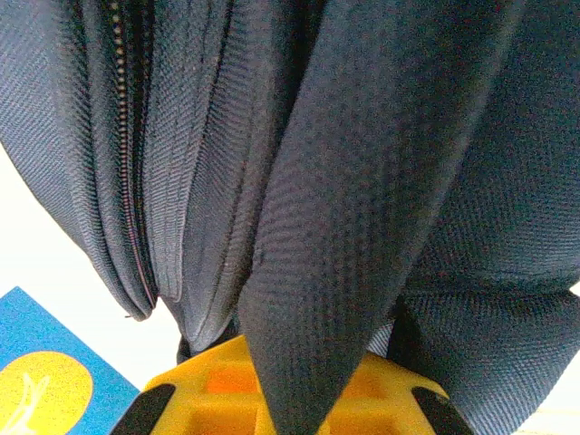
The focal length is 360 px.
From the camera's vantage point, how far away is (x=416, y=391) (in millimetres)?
61

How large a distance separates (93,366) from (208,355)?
767 mm

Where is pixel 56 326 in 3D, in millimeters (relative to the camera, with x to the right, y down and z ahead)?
(-456, 215, 694)

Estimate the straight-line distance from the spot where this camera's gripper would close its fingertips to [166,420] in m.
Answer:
0.045

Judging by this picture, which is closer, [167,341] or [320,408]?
[320,408]

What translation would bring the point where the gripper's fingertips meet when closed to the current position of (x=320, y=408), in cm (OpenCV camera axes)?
(0.3, -0.6, -4.2)

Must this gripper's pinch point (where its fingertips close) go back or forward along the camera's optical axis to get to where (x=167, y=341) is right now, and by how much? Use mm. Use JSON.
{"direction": "forward", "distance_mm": 673}

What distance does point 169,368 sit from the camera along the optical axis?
0.749 m

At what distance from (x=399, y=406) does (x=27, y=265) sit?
856 mm

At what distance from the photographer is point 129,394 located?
2.298 ft

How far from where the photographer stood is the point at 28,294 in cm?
69.5

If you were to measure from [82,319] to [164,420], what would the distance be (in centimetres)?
79.3

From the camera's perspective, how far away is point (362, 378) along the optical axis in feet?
0.218

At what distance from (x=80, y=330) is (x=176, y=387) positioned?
2.569 ft

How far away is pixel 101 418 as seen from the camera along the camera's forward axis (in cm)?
66.8

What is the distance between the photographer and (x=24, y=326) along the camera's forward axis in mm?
673

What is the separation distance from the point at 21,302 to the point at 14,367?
118mm

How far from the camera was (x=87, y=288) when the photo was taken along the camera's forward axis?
74.1 centimetres

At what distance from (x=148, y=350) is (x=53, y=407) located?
0.180 m

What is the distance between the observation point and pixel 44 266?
0.725 meters

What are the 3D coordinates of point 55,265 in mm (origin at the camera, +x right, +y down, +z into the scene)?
(-484, 99, 734)

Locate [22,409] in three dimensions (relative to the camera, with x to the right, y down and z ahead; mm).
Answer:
(-472, 340, 627)
